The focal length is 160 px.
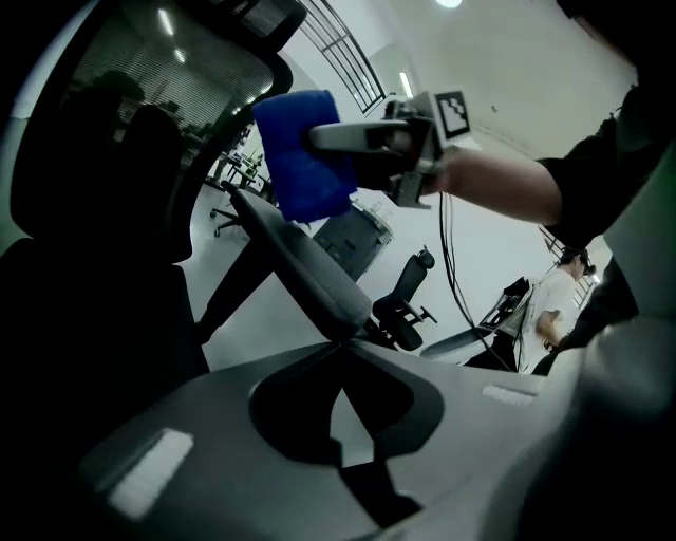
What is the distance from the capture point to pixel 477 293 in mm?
1464

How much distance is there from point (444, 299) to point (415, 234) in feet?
2.802

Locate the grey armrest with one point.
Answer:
[307,265]

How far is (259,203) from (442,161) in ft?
0.767

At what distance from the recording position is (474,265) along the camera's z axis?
1.509m

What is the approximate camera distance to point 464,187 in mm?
170

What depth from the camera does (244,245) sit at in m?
1.488

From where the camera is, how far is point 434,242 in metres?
1.743

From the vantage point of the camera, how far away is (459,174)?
0.533 feet

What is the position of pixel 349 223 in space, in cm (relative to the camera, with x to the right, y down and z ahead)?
(7.7, -38.6, 141.1)

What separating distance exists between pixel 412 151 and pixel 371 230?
1226 mm

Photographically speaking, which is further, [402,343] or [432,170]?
[402,343]

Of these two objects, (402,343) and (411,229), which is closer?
(402,343)

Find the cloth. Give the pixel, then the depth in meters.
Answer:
(301,153), 0.139 meters

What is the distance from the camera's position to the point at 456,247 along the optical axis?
5.327 feet

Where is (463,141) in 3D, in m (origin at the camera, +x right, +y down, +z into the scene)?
(1.767, -1.806, 1.598)

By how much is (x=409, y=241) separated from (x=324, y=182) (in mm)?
1936

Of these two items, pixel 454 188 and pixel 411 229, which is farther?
pixel 411 229

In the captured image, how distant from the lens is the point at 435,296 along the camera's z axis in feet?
5.503
